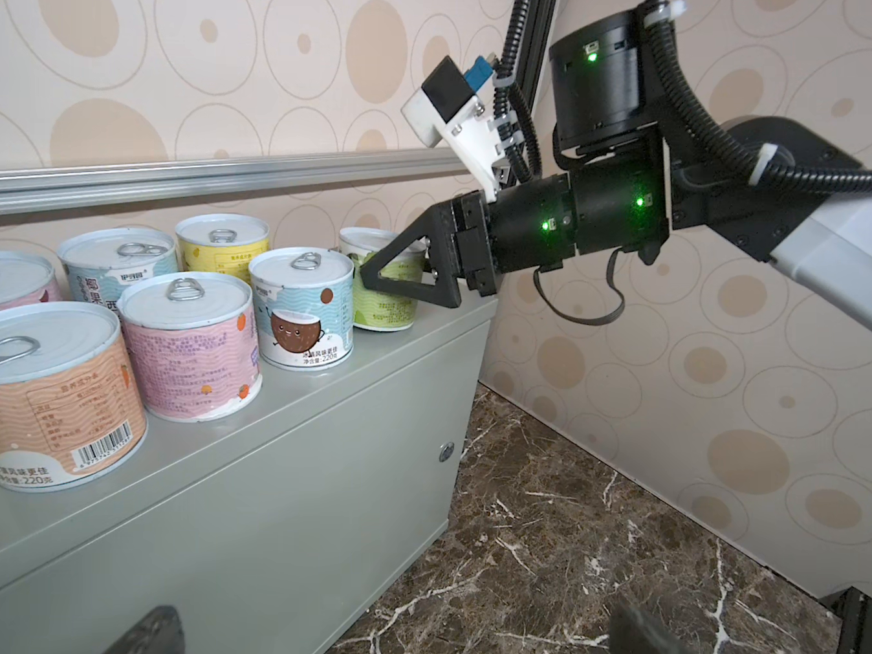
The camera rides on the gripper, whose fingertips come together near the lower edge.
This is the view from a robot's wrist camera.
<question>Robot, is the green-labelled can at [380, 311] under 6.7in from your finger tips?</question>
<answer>no</answer>
